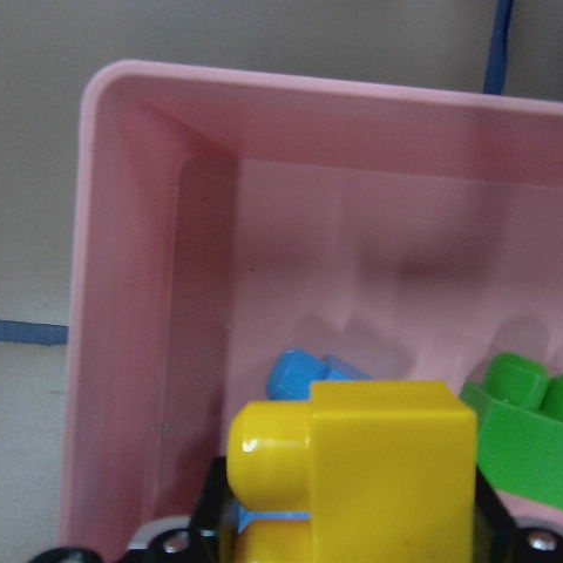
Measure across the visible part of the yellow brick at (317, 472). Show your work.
True size ≈ 6.2 cm
Opposite edges: (226, 472), (475, 472)
Apparent size = 475 - 226 = 249 px
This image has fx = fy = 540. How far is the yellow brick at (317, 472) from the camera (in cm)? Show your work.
Distance from the camera = focal length × true size / apparent size = 540 × 6.2 / 249 = 13.4 cm
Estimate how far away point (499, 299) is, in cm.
25.9
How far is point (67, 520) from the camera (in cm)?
16.0
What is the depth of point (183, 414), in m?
0.256
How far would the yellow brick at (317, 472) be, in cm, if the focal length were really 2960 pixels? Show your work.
Distance from the camera = focal length × true size / apparent size = 2960 × 6.2 / 249 = 73.7 cm
